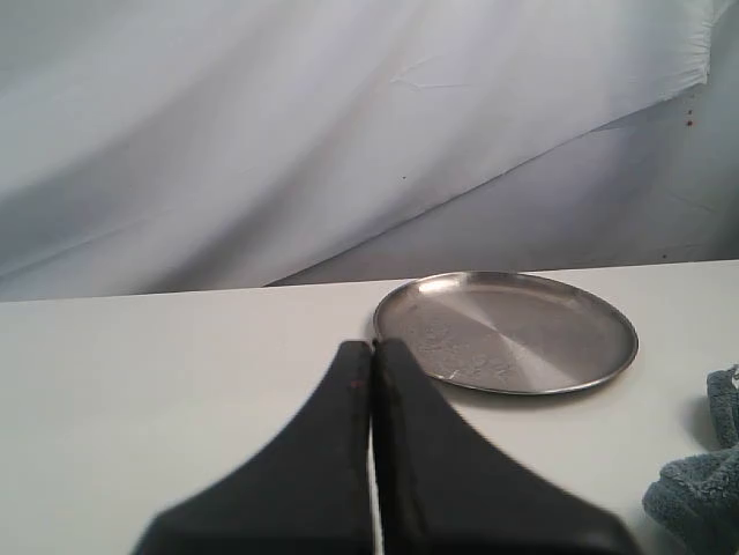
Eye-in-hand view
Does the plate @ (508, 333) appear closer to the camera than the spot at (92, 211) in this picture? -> Yes
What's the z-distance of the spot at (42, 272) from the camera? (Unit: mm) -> 671 mm
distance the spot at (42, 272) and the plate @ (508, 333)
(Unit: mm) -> 542 mm
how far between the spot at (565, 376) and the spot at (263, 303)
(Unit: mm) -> 269 mm
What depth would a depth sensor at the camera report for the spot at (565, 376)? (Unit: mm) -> 381 mm
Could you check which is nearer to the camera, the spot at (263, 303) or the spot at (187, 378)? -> The spot at (187, 378)
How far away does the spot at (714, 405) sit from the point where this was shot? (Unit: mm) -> 317 mm
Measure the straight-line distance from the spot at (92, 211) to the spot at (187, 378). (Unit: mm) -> 338 mm
